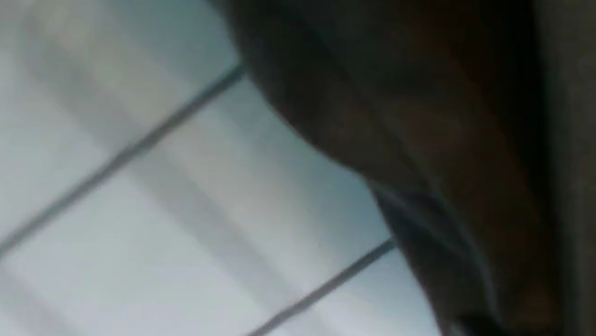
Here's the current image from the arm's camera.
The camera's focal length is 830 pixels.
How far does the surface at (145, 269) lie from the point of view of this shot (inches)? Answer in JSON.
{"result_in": 6.3}
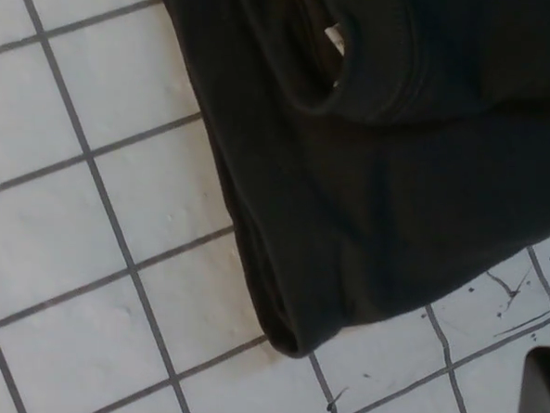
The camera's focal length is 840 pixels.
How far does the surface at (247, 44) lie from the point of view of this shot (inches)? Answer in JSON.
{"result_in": 10.5}
